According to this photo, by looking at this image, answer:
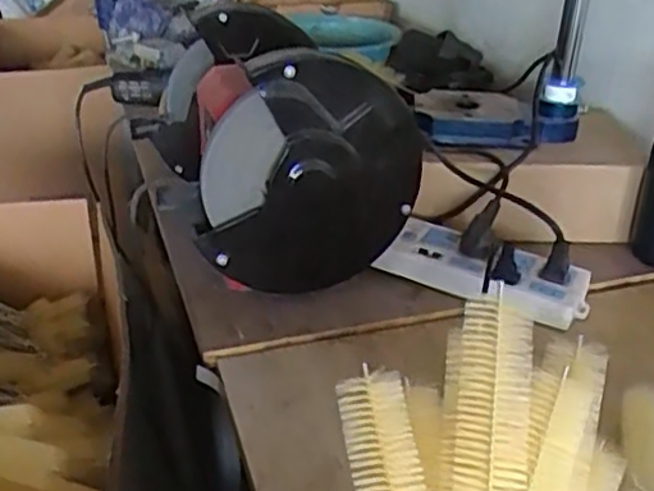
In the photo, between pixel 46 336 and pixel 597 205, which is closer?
pixel 597 205

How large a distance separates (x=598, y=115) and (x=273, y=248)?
0.466 meters

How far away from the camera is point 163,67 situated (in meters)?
1.444

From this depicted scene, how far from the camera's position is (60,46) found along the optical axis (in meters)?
2.494

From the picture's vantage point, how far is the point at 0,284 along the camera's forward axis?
1.138 m

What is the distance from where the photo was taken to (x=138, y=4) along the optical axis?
1.681m

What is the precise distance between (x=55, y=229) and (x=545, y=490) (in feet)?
3.041

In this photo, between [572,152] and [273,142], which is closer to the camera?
[273,142]

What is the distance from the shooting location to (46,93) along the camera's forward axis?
6.335 ft

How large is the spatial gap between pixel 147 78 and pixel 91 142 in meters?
0.185

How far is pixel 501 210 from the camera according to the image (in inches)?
32.41

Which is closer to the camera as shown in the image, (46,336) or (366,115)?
(366,115)

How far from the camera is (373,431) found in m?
0.395

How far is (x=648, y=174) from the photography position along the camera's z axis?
2.714ft

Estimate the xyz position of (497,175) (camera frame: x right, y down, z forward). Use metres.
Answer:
(0.185, -0.076, 0.842)

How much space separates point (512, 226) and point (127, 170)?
86.4cm

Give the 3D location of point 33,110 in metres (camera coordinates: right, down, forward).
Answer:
(-0.722, -0.332, 1.911)

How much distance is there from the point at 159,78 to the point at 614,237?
2.766ft

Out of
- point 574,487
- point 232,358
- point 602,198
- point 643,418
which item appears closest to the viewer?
point 574,487

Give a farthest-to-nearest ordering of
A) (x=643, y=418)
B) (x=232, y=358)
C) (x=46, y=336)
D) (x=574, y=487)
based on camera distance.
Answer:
(x=46, y=336) → (x=232, y=358) → (x=643, y=418) → (x=574, y=487)

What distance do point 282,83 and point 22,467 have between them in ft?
1.280

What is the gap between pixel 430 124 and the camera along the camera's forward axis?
91.3 centimetres

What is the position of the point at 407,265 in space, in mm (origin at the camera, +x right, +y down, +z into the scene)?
(84, 21, 810)
